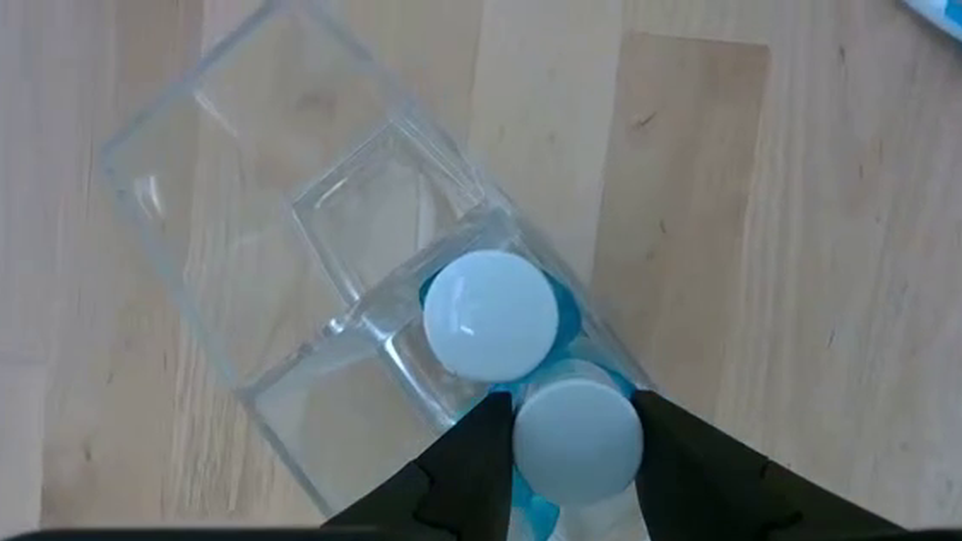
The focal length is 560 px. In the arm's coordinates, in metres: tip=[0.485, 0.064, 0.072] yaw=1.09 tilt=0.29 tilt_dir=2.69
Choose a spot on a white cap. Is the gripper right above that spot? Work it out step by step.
White cap: at (490, 305)
Going straight down, the gripper lands at: (567, 410)
Offset right in the image ≈ -0.015 m
Offset up in the image ≈ 0.022 m
Image right, in the arm's axes = (cos(yaw), sin(yaw)) = (cos(1.09), sin(1.09)) = (0.462, 0.887)
Image up, in the arm's axes = (-sin(yaw), cos(yaw)) = (-0.887, 0.462)
Move = offset right × image right + offset up × image up = -0.015 × (0.462, 0.887) + 0.022 × (-0.887, 0.462) = (-0.026, -0.003) m
Target = tip + move = (0.485, 0.064) + (-0.026, -0.003) = (0.459, 0.061) m
Length of the move = √((-0.026)² + (-0.003)²) = 0.026 m
Lined up (within 0.02 m)? 0.026 ≥ 0.02, so no
